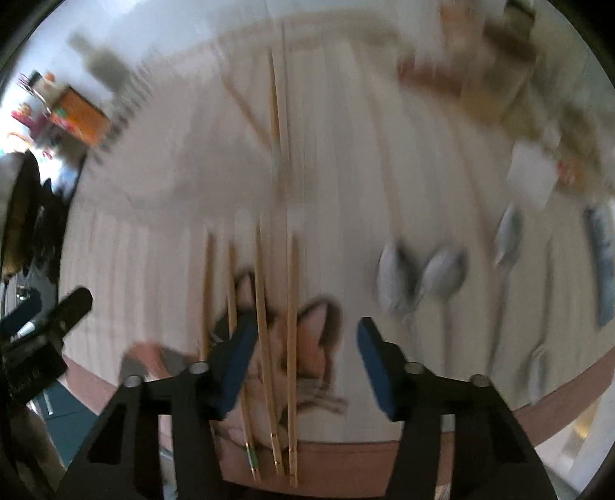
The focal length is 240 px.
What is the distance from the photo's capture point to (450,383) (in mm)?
71

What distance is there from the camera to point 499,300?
14.7 cm

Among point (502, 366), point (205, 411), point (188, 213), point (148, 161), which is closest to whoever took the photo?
point (205, 411)

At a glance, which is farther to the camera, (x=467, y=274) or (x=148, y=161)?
(x=148, y=161)

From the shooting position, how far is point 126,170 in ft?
0.768

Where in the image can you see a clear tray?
(184, 153)

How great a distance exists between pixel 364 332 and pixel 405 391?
0.040m

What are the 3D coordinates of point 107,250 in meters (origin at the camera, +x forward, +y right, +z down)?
(0.217, -0.253, -0.015)

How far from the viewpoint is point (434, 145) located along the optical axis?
0.175m

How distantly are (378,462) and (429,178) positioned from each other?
243 mm

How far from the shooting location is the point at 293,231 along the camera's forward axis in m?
0.182

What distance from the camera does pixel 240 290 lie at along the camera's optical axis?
0.594 ft

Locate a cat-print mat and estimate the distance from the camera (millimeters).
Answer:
(318, 346), 165 millimeters

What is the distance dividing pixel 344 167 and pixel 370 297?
0.345 feet

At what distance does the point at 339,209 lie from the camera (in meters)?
0.179

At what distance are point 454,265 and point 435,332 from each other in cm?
5.1

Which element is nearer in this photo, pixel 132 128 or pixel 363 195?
pixel 363 195

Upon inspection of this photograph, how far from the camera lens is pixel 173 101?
242mm

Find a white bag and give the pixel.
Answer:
(534, 174)

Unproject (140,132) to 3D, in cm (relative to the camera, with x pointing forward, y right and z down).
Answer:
(24.4, -24.9, -19.0)
